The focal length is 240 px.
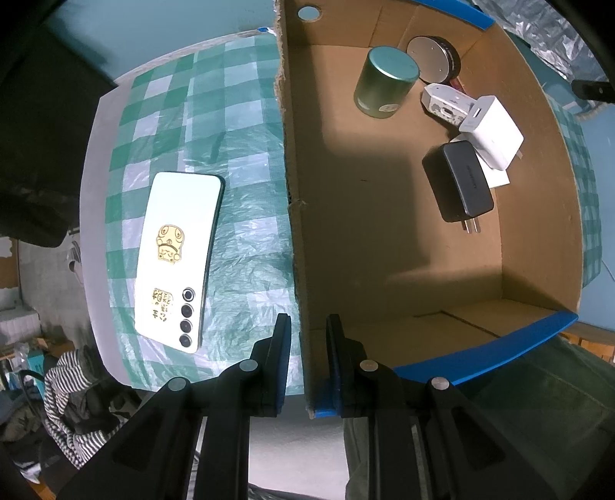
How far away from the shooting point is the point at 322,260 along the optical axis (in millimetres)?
195

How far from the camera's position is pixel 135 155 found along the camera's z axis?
0.620 ft

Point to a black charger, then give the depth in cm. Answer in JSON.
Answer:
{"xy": [459, 180], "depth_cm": 15.7}

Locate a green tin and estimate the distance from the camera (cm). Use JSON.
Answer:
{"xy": [384, 86], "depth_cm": 14.1}

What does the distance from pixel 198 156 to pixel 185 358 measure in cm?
19.6

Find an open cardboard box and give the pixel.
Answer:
[292, 154]

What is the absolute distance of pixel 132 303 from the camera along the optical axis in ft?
0.640

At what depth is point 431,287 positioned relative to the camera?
0.653 feet

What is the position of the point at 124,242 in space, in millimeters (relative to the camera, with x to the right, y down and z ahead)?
(-188, -17, 192)

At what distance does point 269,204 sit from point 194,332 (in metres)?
0.134

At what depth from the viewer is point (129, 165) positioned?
189mm

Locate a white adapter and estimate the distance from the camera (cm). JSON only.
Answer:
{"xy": [446, 104], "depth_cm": 15.7}

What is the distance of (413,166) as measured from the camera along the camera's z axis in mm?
195

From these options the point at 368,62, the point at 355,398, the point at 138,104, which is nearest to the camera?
the point at 355,398

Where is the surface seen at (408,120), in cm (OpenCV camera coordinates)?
(10.5, -14.1, 19.4)

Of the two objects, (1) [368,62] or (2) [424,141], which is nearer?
(1) [368,62]

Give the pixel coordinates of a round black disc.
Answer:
[432, 58]

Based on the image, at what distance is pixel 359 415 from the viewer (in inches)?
2.66

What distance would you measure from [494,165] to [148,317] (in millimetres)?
354

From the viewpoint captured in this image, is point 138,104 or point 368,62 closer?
point 368,62

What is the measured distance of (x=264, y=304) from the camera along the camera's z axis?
7.78 inches

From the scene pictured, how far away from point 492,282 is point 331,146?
8.83 inches

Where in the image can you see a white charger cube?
(494, 132)
